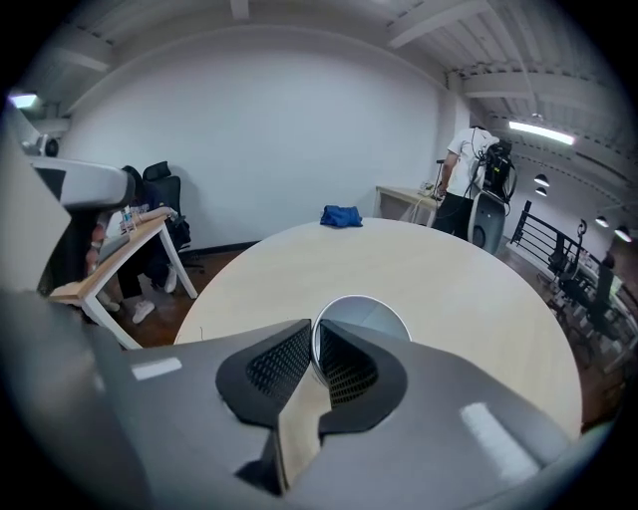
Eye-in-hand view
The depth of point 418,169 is 1.8 m.
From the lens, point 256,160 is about 1.3 m away.
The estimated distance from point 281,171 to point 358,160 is 0.9 m.
